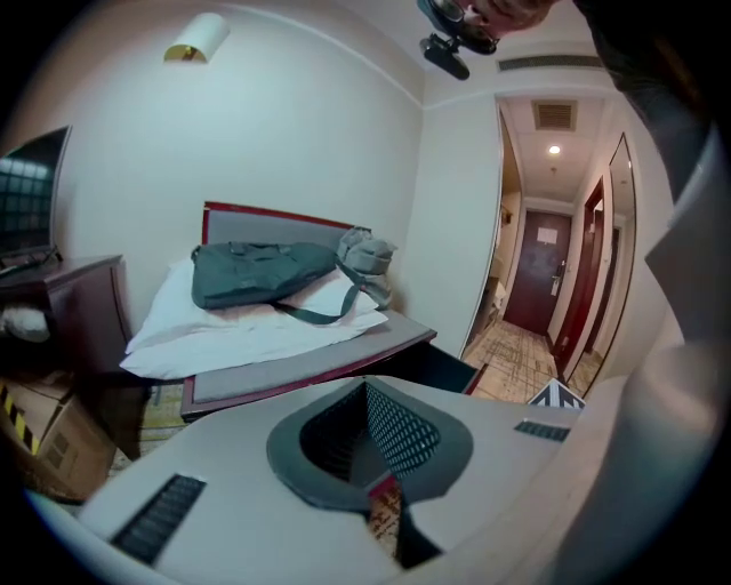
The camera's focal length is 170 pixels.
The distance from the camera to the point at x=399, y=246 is 53.2 inches.
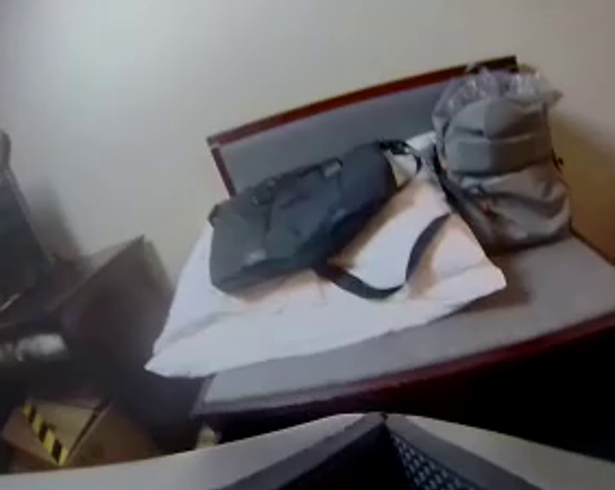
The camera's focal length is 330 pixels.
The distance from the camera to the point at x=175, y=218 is 43.7 inches.
